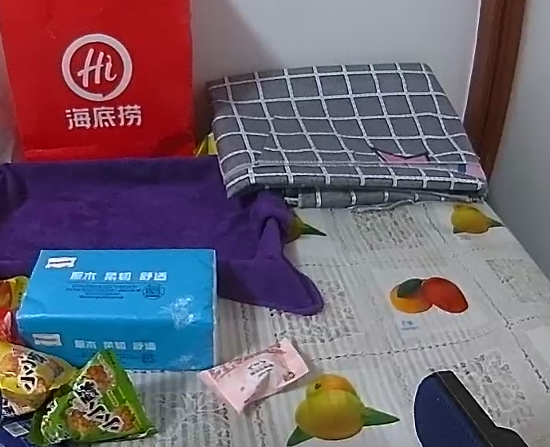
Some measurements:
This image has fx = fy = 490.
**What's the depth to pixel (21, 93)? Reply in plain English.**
The camera sees pixel (21, 93) at a depth of 20.7 inches.

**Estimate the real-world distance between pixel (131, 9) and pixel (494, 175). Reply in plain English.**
In the real scene, pixel (131, 9) and pixel (494, 175) are separated by 24.9 inches, point to point.

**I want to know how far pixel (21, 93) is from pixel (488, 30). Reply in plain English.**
The actual distance between pixel (21, 93) and pixel (488, 30) is close to 26.9 inches.

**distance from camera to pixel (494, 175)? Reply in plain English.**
Looking through the camera, pixel (494, 175) is about 31.1 inches away.

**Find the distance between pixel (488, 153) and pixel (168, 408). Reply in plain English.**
The distance from pixel (488, 153) to pixel (168, 408) is 26.7 inches.

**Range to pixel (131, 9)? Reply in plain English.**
The distance between the lens and pixel (131, 9) is 19.5 inches.

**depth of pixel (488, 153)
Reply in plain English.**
From where the picture was taken, pixel (488, 153) is about 30.9 inches away.

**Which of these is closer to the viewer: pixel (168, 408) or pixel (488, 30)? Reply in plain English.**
Depth-wise, of pixel (168, 408) and pixel (488, 30), the nearer is pixel (168, 408).

